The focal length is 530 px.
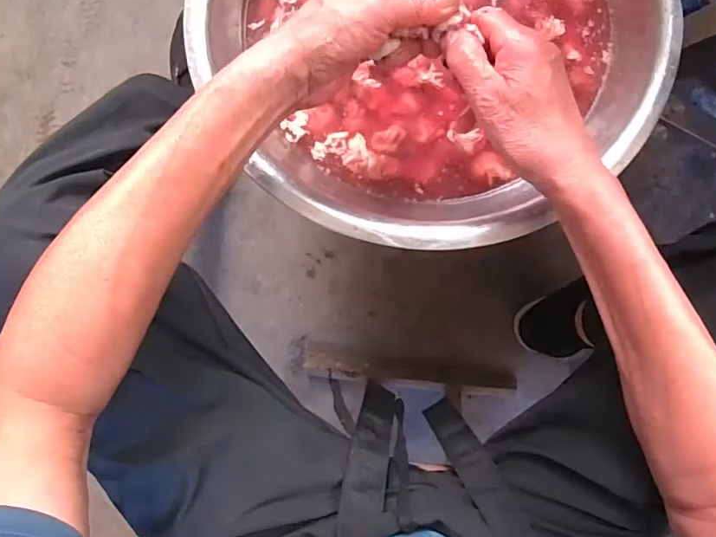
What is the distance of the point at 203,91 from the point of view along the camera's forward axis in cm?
26.6

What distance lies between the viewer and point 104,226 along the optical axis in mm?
248

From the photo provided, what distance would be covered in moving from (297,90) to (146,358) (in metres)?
0.192

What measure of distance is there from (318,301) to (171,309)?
1.327ft

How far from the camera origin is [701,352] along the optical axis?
9.89 inches

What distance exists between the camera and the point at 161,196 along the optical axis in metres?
0.260

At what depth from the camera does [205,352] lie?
1.162 feet

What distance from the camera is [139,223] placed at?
0.255 metres

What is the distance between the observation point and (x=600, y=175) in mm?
269

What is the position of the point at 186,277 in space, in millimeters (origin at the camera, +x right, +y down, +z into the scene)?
(-125, 7, 371)

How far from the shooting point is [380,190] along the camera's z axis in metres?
0.425

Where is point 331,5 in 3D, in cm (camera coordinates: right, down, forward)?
(-2.0, -14.1, 26.4)

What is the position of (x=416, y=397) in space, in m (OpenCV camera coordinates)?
(0.074, 0.173, 0.694)

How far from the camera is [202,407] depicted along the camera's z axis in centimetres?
33.9

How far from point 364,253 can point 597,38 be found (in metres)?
0.426
